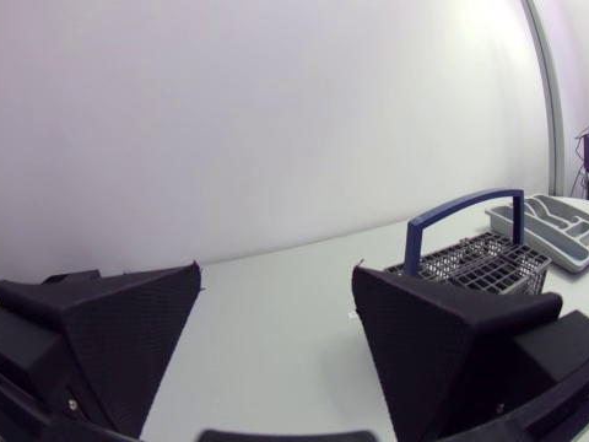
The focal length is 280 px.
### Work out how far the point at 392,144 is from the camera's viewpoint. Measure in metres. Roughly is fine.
It's 0.81 metres away.

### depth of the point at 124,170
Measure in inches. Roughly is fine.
The point at 124,170 sits about 27 inches away.

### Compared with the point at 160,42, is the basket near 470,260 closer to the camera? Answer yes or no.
Yes.

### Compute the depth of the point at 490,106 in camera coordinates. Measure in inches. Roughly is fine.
I'd say 33 inches.

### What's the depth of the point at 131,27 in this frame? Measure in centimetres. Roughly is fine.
Somewhere near 58 centimetres.

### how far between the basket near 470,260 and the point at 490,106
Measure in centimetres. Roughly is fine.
About 89 centimetres.

